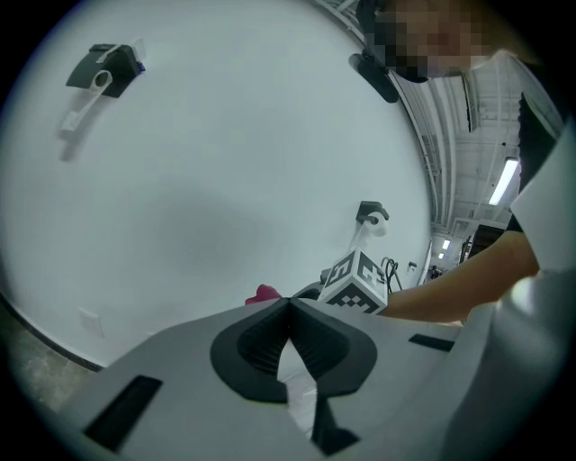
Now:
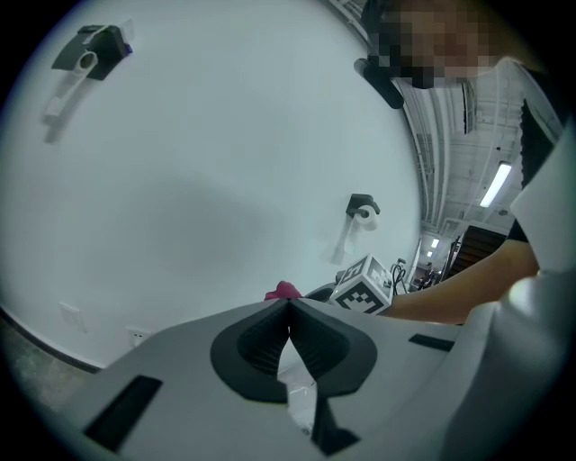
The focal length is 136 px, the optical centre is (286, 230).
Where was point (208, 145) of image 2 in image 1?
[225, 162]
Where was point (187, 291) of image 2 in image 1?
[207, 299]
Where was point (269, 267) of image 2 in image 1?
[284, 275]
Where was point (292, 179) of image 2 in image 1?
[304, 191]
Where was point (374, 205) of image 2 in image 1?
[383, 211]
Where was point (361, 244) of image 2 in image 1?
[371, 249]
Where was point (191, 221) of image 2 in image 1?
[211, 234]
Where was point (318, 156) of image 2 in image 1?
[327, 167]
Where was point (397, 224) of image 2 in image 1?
[406, 227]
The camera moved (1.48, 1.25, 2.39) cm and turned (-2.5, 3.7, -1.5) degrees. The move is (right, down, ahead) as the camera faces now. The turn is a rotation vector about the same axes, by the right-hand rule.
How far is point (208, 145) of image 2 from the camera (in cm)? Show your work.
Match in image 1: (225, 162)
Lens distortion: too large to triangulate
Depth ≈ 26.4 cm
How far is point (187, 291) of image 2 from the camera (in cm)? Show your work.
Match in image 1: (207, 299)
Lens distortion: too large to triangulate
Depth ≈ 30.3 cm
